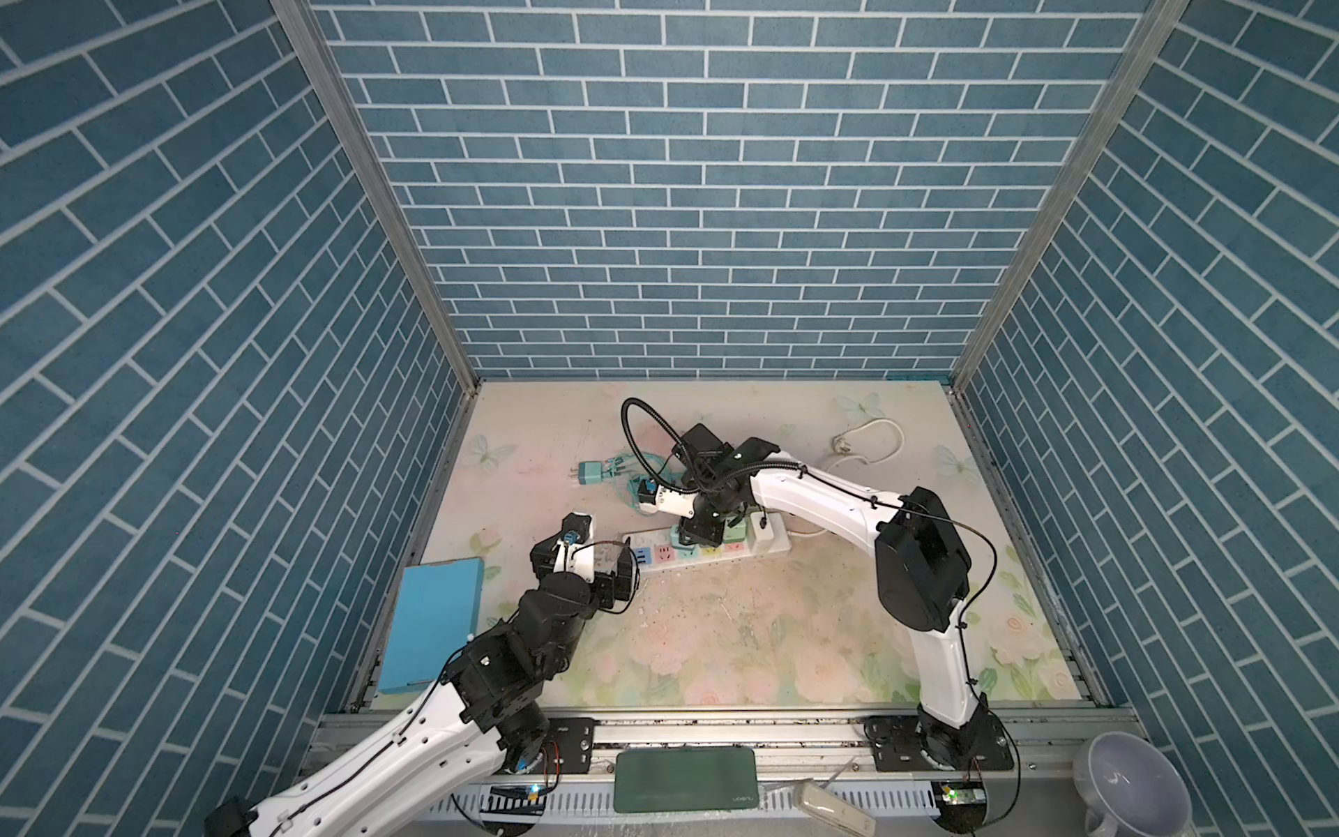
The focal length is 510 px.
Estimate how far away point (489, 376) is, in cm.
126.8
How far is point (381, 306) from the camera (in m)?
0.94
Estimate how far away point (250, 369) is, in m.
0.65
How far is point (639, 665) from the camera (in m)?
0.83
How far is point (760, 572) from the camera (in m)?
0.93
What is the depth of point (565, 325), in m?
1.16
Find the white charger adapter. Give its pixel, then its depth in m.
(765, 538), 0.884 m
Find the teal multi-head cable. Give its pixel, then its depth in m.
(640, 464), 0.781 m
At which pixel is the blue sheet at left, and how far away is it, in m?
(435, 614), 0.850 m
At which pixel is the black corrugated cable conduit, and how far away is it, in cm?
(630, 400), 74.6 cm
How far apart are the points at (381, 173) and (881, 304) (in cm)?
99.4
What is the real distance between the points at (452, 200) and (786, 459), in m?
0.77
